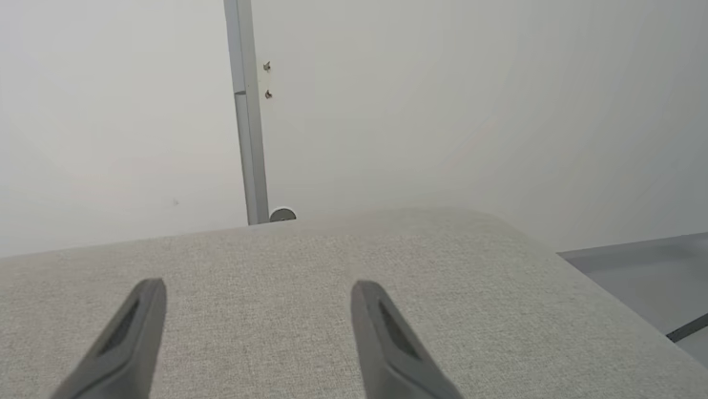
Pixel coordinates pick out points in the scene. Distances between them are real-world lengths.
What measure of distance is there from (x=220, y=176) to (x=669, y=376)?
51.2cm

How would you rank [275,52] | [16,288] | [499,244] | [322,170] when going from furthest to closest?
1. [322,170]
2. [275,52]
3. [499,244]
4. [16,288]

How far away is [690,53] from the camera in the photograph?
88.0 centimetres

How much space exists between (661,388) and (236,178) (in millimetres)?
505

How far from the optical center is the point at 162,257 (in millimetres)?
397

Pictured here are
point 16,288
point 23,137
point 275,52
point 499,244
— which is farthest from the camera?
point 275,52

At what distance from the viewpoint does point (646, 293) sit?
112.7 cm

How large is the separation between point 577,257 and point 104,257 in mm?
921

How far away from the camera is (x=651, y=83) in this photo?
34.87 inches

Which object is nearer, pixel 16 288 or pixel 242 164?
pixel 16 288

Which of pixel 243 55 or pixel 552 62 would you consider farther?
pixel 552 62

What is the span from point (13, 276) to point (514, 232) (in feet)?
1.523

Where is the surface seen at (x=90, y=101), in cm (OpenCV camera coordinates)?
(-32.7, -12.4, 54.3)

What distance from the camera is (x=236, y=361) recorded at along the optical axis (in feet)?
0.933

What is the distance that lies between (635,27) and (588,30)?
8.3 centimetres

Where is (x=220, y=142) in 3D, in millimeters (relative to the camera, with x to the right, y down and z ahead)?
(-179, -77, 623)

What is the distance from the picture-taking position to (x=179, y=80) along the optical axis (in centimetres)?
57.0

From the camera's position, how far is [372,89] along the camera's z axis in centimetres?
73.6

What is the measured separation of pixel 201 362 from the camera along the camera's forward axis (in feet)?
0.922

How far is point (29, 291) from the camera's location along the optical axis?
1.096ft

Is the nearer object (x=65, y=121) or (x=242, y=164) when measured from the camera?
(x=65, y=121)

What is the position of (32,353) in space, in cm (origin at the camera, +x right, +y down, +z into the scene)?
(-20.7, 10.1, 27.0)

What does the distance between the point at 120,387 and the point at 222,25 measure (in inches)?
21.79
